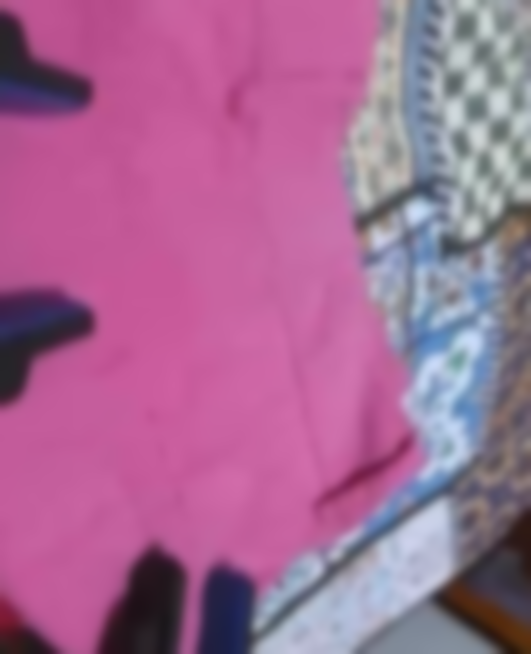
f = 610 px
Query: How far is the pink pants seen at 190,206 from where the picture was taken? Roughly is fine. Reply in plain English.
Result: The pink pants seen at 190,206 sits about 14 cm away.
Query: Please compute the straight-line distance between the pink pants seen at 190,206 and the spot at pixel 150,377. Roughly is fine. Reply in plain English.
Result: That's roughly 5 cm.
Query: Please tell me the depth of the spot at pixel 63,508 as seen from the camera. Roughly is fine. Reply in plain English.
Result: The depth is 15 cm.
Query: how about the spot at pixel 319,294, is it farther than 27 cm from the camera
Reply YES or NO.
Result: NO.
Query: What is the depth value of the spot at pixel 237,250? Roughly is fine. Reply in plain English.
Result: I'd estimate 16 cm.
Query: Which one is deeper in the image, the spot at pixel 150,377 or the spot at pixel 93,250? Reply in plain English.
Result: Farther: the spot at pixel 150,377
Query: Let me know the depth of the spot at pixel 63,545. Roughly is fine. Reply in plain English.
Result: The camera is 15 cm from the spot at pixel 63,545.
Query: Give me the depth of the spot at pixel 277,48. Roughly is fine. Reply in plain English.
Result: Roughly 15 cm.
